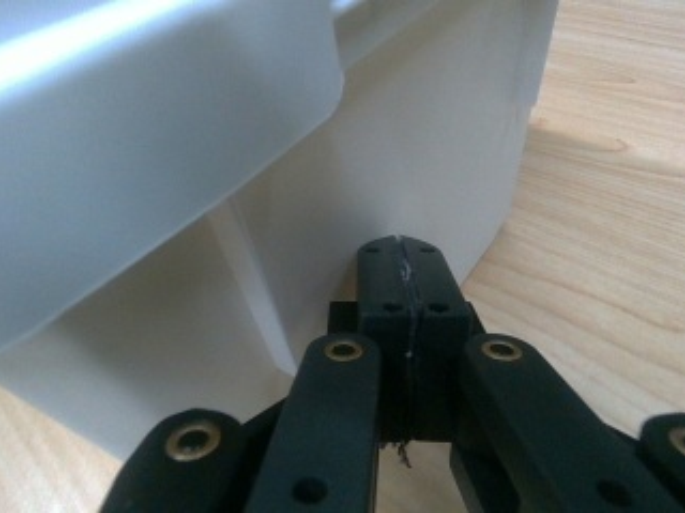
1. Give the depth of pixel (384,125) relative to the camera.
(A) 8.9 cm
(B) 4.7 cm
(C) 2.4 cm
A
2. Which one is deeper in the image, pixel (491,189) or pixel (587,43)?
(A) pixel (587,43)
(B) pixel (491,189)
A
3. distance from camera to pixel (238,229)?
(A) 15.0 cm
(B) 7.2 cm
(C) 3.4 cm
B
4. Find the distance between pixel (392,30) and the camera.
(A) 7.9 cm
(B) 14.5 cm
A
5. Who is nearer to the camera, pixel (345,103) or pixel (484,182)?
(A) pixel (484,182)
(B) pixel (345,103)
B
